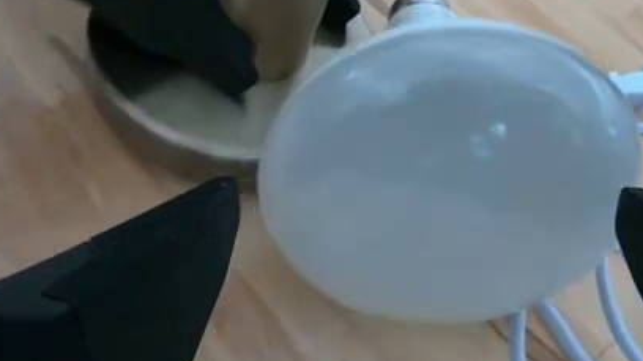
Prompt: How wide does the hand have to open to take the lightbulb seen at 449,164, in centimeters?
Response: 9.0

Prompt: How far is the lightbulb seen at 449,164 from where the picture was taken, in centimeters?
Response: 11.3

